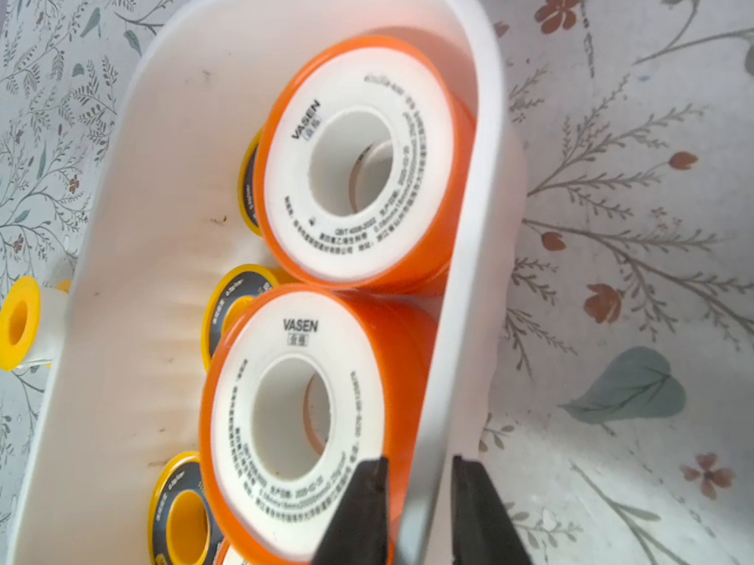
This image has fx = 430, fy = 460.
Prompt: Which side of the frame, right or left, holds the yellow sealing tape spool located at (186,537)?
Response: left

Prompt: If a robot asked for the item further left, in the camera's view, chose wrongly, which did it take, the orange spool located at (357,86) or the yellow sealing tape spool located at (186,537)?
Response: the orange spool

